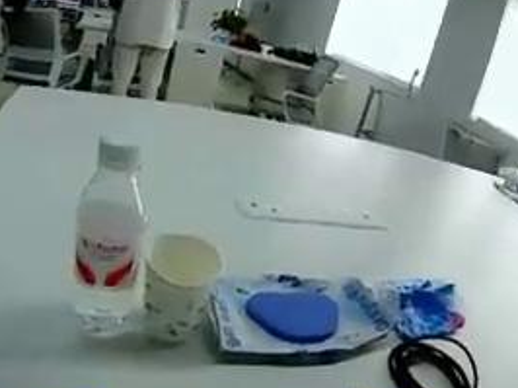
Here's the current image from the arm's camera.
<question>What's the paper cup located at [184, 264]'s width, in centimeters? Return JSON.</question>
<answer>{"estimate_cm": 5.4}</answer>
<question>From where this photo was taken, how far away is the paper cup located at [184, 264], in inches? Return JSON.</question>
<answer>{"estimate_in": 14.7}</answer>
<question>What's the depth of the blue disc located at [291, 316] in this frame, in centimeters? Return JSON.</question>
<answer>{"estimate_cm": 41.9}</answer>
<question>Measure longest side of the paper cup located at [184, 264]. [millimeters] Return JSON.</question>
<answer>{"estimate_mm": 99}</answer>
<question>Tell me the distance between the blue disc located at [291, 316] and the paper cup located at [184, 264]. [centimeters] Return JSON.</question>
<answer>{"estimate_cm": 13.0}</answer>
